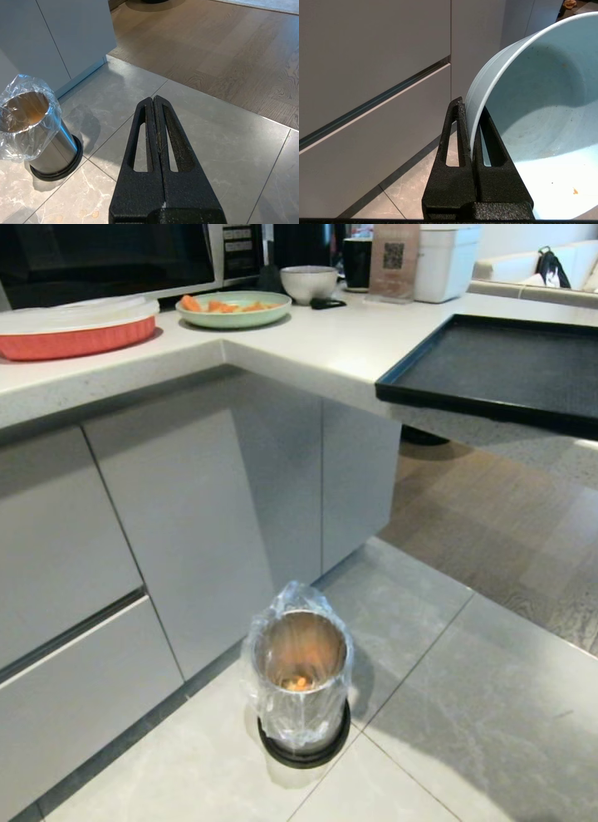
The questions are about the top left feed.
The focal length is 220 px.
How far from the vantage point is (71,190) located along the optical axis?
786 millimetres

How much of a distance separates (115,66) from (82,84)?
0.740 ft

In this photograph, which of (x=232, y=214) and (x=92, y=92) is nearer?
(x=232, y=214)

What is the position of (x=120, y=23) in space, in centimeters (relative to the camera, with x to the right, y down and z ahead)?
(-22.1, -67.0, 161.4)

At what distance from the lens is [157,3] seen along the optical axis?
5.813 feet

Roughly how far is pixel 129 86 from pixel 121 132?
11.72 inches

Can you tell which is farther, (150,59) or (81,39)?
(150,59)

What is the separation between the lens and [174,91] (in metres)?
1.09

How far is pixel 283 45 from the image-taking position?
126.9cm

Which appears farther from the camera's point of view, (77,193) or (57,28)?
(57,28)

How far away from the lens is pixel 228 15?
5.055ft

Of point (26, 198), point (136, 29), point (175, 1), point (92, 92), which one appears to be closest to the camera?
point (26, 198)

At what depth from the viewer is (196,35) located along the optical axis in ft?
4.62

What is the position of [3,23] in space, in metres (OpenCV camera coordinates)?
(-0.519, -0.314, 0.728)

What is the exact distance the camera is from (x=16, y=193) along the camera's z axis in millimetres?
790

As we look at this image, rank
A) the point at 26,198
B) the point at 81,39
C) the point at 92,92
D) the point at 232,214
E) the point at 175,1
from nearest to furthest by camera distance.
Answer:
the point at 232,214 < the point at 26,198 < the point at 81,39 < the point at 92,92 < the point at 175,1

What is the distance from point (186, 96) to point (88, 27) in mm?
580

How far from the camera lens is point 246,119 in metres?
0.94

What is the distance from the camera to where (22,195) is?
781mm

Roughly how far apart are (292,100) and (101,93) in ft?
2.96

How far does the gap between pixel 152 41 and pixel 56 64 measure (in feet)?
2.23

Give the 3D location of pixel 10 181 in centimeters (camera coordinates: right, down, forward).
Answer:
(-55.9, 27.9, 82.3)

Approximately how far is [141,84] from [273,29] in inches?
36.45
